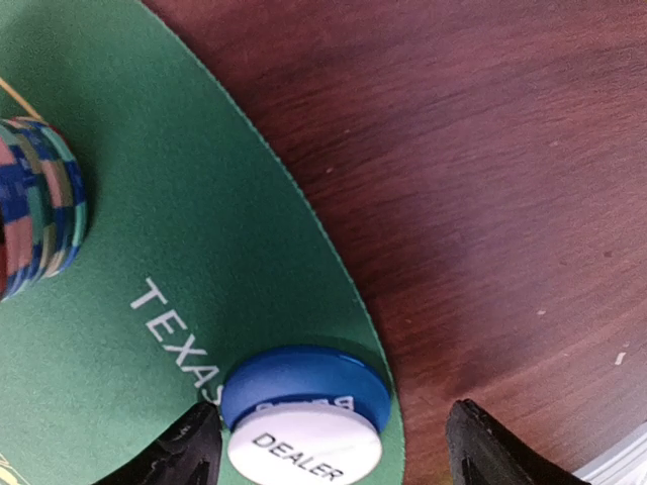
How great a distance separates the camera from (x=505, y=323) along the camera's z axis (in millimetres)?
91

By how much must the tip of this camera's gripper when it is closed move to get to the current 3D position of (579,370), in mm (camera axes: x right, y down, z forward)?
(98, -3, 12)

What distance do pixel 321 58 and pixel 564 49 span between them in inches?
2.52

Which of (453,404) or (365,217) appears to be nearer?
(365,217)

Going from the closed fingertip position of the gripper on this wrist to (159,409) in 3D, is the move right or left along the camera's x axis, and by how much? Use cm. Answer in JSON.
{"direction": "left", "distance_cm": 5.5}

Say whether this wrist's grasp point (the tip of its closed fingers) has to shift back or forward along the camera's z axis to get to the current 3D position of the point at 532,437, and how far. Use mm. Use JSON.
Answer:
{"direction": "forward", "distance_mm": 24}

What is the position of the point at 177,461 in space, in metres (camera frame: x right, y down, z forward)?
(-0.036, 0.053, 0.065)

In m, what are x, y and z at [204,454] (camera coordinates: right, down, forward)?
(-0.036, 0.062, 0.081)

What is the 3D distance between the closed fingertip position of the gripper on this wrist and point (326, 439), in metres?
0.007

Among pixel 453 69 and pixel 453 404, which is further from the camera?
pixel 453 404

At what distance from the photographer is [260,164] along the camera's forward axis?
6.8 centimetres

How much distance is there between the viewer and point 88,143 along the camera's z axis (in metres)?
0.063

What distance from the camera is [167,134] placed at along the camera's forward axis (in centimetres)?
6.4

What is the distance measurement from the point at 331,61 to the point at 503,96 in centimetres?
4.1

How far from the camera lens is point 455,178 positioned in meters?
0.075

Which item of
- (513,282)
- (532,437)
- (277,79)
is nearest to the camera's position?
(277,79)

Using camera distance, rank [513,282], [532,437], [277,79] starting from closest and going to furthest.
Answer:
[277,79] < [513,282] < [532,437]

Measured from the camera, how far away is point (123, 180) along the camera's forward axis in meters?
0.067

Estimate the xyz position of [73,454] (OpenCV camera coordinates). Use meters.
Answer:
(-0.110, 0.092, 0.099)

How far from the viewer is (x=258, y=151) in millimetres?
67

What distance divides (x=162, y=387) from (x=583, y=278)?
0.440ft

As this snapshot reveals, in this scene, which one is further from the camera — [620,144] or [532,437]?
[532,437]

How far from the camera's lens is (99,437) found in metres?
0.094

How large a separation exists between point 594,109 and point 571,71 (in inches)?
0.53

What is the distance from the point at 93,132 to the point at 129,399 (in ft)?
0.260

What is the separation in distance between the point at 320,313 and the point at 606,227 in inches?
3.61

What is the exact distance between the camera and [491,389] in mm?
100
